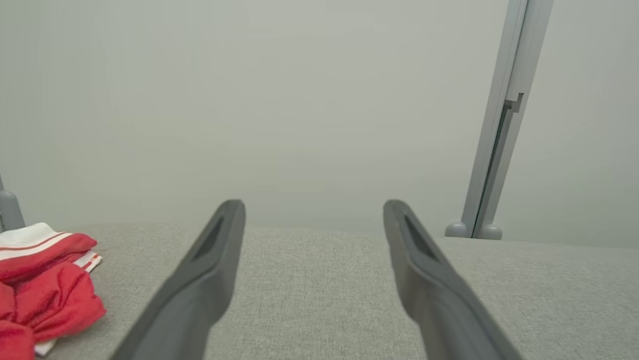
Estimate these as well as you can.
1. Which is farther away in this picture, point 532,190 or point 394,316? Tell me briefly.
The more distant is point 532,190.
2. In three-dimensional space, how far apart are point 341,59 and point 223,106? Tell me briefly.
approx 229 mm
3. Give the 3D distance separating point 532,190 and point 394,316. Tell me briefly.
Roughly 539 mm in a straight line.
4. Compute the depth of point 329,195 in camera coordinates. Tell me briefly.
Roughly 723 mm.
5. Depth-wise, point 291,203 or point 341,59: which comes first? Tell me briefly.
Looks like point 341,59.
